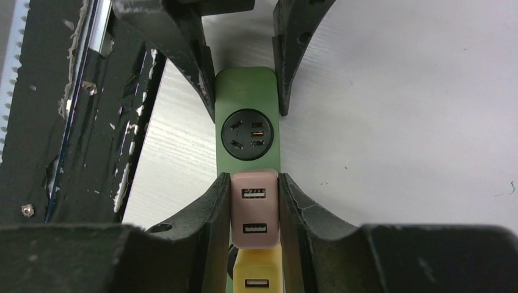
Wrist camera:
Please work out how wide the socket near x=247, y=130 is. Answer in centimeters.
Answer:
Roughly 3.7 centimeters
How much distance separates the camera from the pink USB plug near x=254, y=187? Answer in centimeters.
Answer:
Roughly 13.5 centimeters
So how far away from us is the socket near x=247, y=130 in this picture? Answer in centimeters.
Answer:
Roughly 18.3 centimeters
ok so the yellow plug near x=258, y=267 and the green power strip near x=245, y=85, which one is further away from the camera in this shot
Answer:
The green power strip
